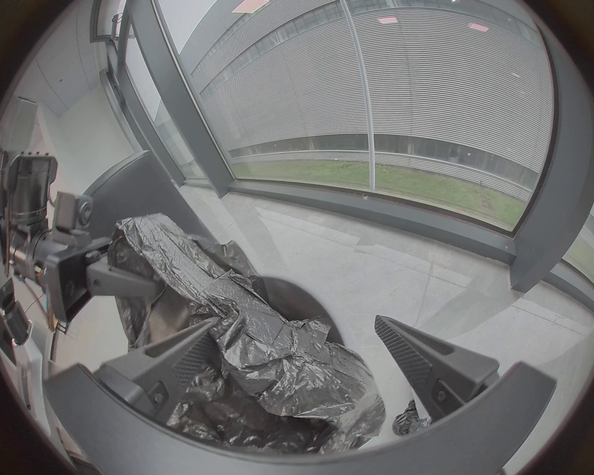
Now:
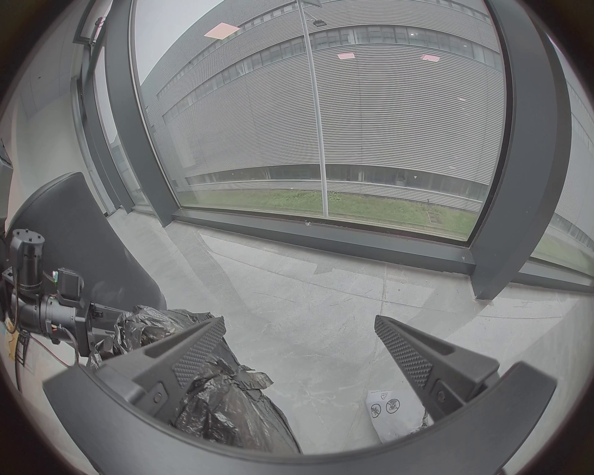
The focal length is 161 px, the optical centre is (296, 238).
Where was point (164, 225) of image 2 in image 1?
[220, 197]
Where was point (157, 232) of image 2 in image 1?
[212, 203]
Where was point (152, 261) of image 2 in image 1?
[213, 229]
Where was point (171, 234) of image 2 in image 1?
[228, 205]
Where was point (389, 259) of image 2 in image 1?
[439, 238]
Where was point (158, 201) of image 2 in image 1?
[214, 174]
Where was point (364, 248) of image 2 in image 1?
[418, 224]
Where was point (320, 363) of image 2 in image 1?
[372, 321]
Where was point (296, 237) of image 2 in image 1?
[354, 210]
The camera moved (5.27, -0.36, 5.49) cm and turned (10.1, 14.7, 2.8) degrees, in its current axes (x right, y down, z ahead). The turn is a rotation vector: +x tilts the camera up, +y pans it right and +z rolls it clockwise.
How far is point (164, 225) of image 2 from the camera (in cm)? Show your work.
Match in image 1: (220, 197)
Lens distortion: too large to triangulate
Depth ≈ 84.1 cm
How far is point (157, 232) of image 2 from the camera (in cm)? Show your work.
Match in image 1: (212, 203)
Lens distortion: too large to triangulate
Depth ≈ 81.3 cm
